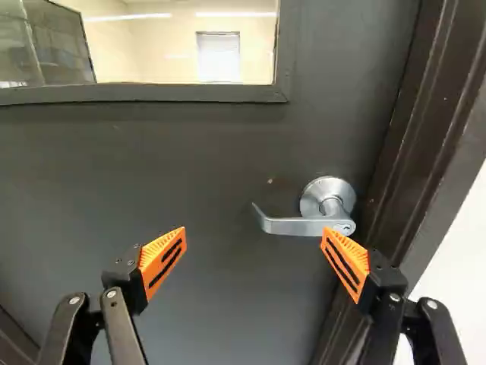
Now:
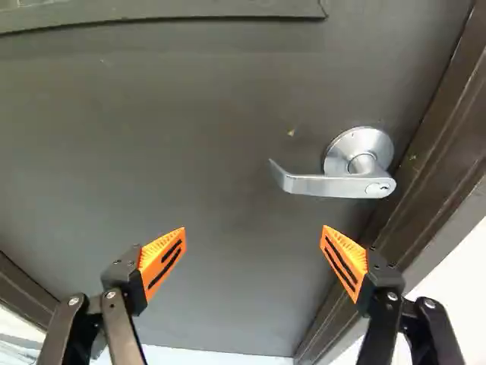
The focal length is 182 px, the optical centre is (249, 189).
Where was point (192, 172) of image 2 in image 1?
[184, 215]
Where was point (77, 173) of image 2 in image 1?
[77, 218]
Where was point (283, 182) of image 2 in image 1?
[263, 224]
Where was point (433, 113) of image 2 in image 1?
[381, 164]
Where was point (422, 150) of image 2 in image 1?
[377, 195]
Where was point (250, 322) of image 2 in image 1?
out of view
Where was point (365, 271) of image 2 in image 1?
moved
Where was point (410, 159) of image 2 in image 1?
[369, 202]
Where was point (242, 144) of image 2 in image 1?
[228, 190]
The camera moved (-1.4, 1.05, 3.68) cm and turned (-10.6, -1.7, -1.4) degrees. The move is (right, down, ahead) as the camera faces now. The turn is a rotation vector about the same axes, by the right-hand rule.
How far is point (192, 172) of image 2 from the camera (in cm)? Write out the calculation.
In image 1: (184, 215)
Lens distortion: small
With the camera's turn undone = (184, 215) rotated by (10.6, 1.7, 1.4) degrees = (190, 180)
Shift in y = 180 − 172 = 8 px, too small to triangulate
Estimated depth ≈ 28.3 cm
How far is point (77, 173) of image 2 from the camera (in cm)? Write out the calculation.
In image 1: (77, 218)
Lens distortion: small
With the camera's turn undone = (77, 218) rotated by (10.6, 1.7, 1.4) degrees = (88, 180)
Shift in x = 88 − 77 = 11 px
Pixels from centre = 88 − 249 = -161 px
Depth = (focal length × move right − pixels from centre × move ahead) ÷ shift = (182 × (-1.4) − (-161) × 3.68) ÷ 11 = (-254.8 − (-592.48)) ÷ 11 = 337.68 ÷ 11 = 30.7 cm
